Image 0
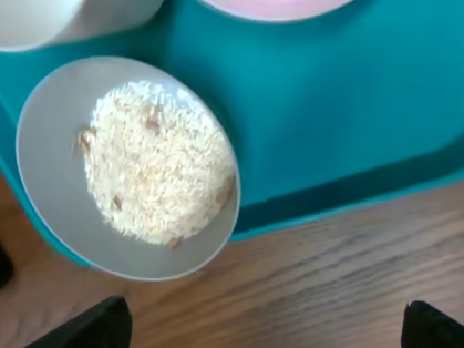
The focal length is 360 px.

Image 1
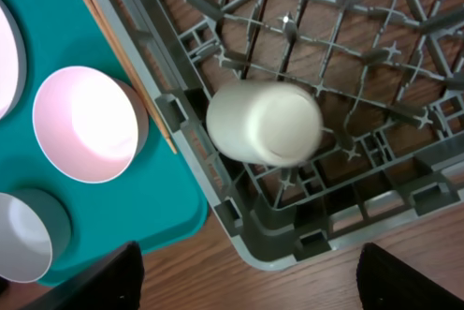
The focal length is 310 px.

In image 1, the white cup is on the left.
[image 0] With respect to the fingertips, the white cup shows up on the left side of the frame.
